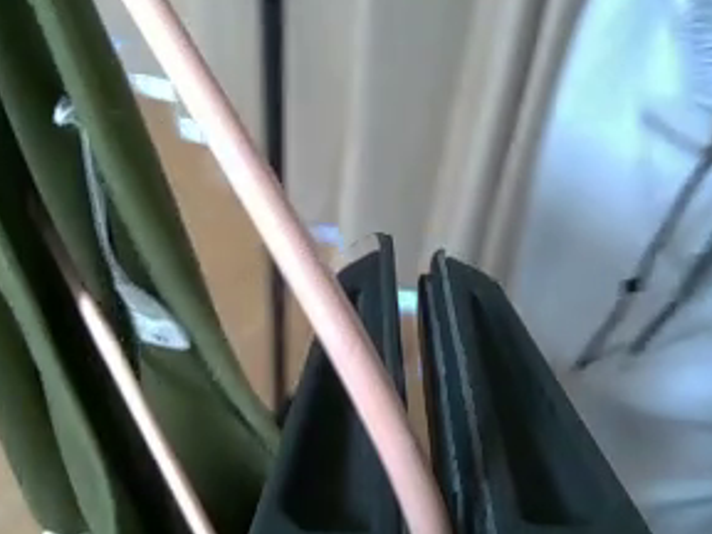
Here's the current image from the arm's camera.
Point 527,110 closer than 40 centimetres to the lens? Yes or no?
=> no
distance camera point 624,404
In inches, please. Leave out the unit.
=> 17.3
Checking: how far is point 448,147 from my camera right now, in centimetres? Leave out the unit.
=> 98.2
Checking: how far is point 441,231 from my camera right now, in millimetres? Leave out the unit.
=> 1093
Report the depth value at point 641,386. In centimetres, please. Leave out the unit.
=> 42.2
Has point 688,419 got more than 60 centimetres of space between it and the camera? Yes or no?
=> no
